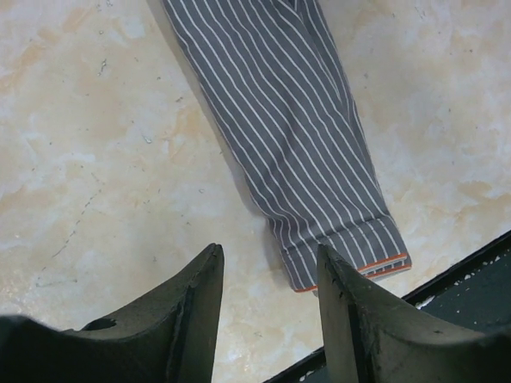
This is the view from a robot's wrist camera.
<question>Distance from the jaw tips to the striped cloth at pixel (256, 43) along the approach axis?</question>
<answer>14.9 cm</answer>
